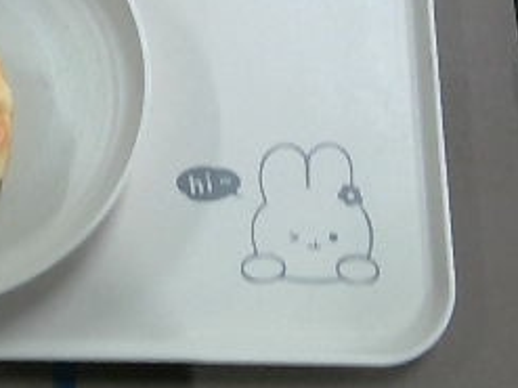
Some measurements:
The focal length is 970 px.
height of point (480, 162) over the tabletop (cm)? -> 0.0 centimeters
